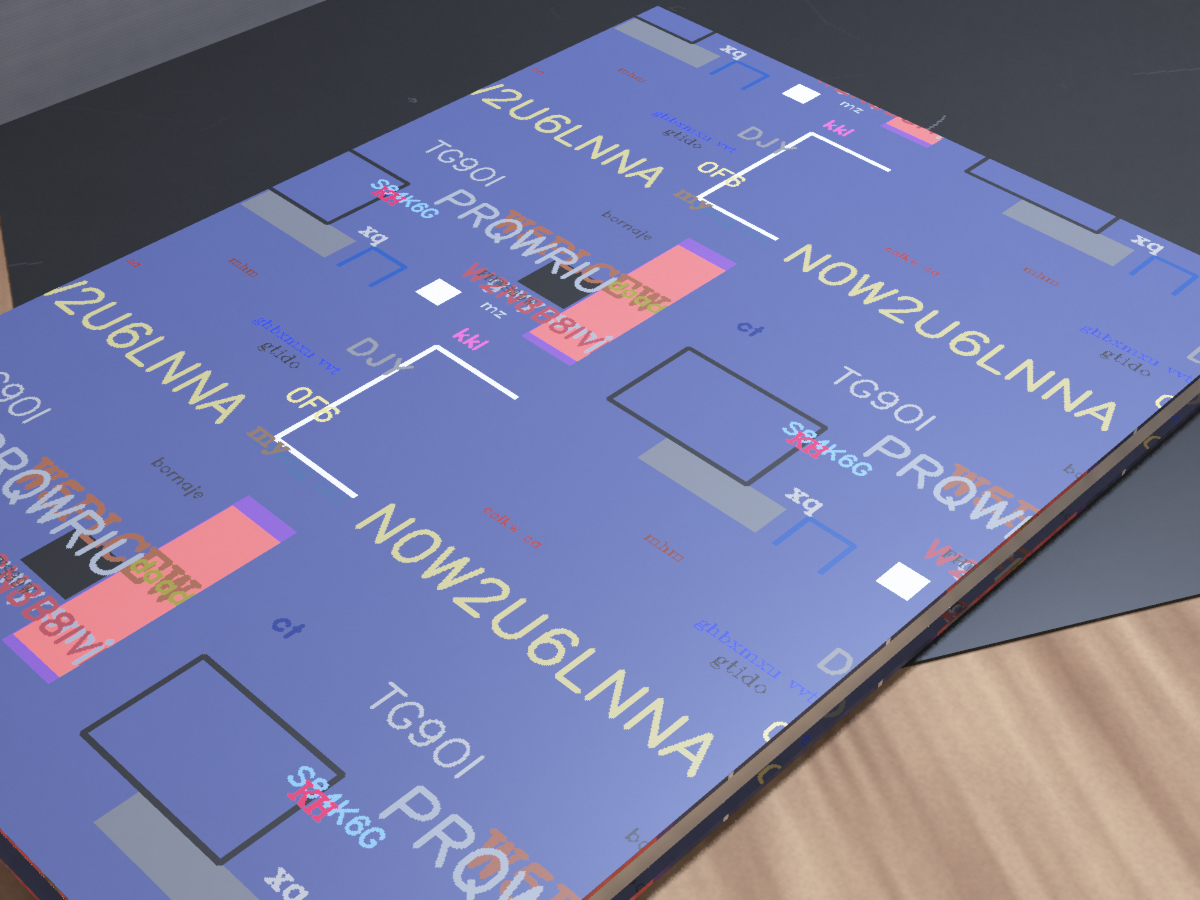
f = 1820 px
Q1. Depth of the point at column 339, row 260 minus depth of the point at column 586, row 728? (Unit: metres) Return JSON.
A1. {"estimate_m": 0.073}

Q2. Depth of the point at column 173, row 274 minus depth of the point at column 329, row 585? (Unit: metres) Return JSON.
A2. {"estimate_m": 0.052}

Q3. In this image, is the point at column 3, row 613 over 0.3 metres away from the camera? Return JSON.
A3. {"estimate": false}

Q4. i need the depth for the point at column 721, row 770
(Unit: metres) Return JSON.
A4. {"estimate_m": 0.215}

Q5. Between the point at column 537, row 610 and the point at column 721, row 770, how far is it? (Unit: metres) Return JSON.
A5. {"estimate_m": 0.034}

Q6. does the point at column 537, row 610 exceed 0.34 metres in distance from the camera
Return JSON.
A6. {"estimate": false}

